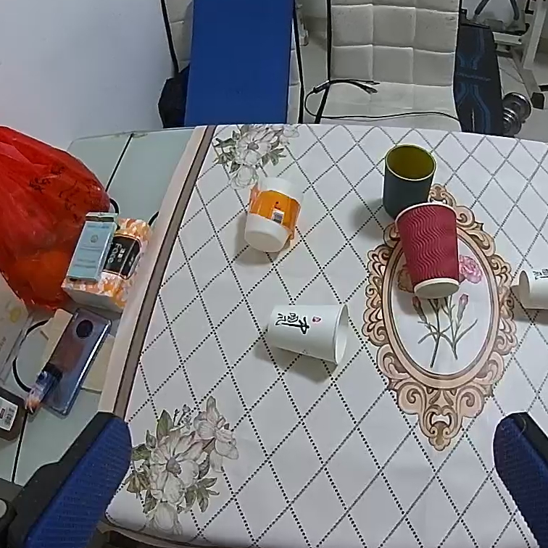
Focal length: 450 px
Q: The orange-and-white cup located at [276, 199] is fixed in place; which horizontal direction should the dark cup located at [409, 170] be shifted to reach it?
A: left
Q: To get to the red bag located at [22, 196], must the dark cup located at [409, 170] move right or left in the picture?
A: left
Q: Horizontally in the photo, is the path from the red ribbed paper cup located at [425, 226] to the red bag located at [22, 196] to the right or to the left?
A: left
